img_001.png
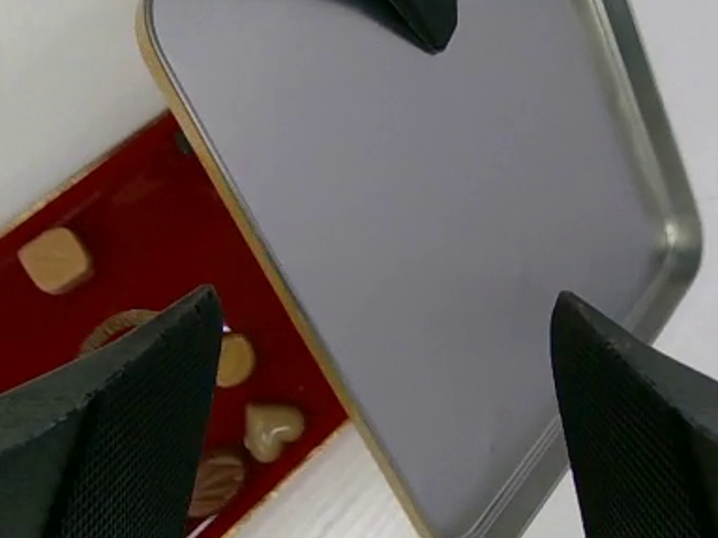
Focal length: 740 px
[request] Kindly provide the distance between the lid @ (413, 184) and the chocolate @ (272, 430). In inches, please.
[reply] 6.8
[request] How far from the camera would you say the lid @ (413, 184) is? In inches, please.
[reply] 8.3
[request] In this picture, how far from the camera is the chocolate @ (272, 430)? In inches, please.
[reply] 13.5
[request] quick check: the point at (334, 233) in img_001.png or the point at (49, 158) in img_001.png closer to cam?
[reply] point at (334, 233) in img_001.png
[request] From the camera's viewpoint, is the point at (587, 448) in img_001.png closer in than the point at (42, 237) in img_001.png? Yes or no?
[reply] yes
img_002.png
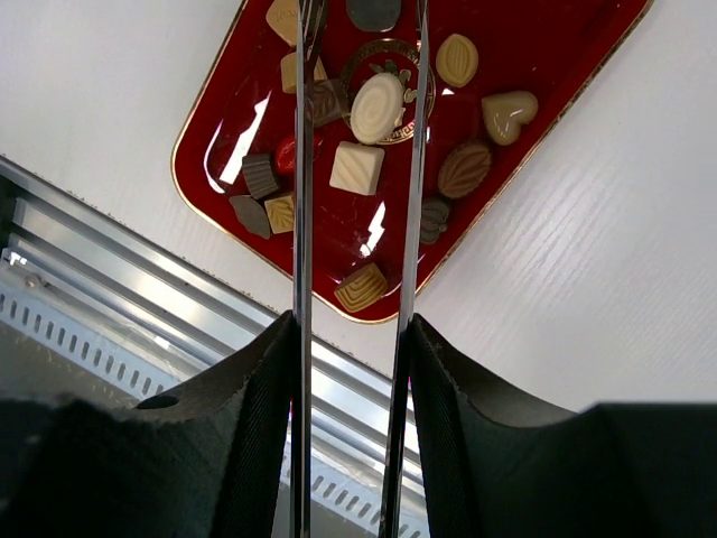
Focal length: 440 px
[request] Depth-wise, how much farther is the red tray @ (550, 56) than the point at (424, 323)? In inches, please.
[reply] 3.5
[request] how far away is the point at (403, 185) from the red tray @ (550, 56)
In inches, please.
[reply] 3.9
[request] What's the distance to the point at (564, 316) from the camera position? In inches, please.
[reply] 10.5
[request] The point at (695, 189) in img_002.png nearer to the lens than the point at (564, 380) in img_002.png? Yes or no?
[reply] yes
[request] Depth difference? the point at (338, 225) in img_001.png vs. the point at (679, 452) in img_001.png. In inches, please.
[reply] 4.3
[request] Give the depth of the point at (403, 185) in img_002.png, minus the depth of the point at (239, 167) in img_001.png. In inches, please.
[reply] 3.2
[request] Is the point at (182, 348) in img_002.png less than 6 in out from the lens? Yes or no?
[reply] no
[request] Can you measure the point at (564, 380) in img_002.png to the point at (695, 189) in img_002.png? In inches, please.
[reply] 5.2
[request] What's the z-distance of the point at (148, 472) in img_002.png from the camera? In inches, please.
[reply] 1.9
